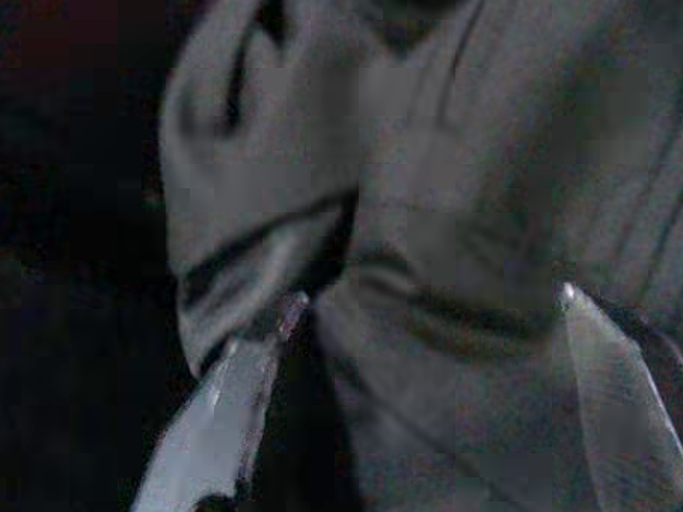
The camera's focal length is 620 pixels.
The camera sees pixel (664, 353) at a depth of 79 millimetres.
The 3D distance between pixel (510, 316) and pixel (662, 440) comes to 38 millimetres.
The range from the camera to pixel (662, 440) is 71 millimetres.
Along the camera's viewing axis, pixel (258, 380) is 81 millimetres out.
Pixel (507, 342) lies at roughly 106 millimetres from the camera.
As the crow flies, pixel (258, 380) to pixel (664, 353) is 53 millimetres.
